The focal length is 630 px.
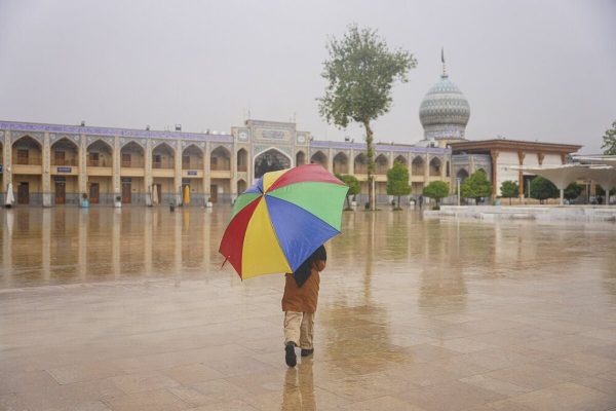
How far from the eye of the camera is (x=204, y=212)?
33.7m

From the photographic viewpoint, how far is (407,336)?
189 inches

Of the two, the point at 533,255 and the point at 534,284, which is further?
the point at 533,255

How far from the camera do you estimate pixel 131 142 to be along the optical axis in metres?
44.5

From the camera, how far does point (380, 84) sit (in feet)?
114

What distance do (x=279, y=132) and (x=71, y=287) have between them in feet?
141

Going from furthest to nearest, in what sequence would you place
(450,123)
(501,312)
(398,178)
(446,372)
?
1. (450,123)
2. (398,178)
3. (501,312)
4. (446,372)

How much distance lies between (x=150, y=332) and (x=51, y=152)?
41.3 meters

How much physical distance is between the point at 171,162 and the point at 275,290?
40891 millimetres

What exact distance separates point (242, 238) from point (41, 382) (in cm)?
146

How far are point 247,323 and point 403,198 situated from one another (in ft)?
170

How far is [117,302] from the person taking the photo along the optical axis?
6.33m

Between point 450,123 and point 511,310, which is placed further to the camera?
point 450,123

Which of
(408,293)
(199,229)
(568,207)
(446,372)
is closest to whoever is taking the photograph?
(446,372)

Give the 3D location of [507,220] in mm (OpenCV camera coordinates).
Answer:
(8244, 615, 25859)

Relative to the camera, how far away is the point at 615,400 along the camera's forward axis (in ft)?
10.9

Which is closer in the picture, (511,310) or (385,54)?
(511,310)

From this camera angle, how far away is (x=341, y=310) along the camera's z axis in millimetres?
5863

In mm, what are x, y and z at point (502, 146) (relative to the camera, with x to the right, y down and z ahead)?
(17170, -5210, 55281)

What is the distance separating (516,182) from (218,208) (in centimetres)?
2704

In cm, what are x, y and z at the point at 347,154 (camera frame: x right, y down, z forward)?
(333, -428, 5278)

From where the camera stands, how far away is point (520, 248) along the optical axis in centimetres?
1215

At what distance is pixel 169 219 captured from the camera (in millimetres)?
24703
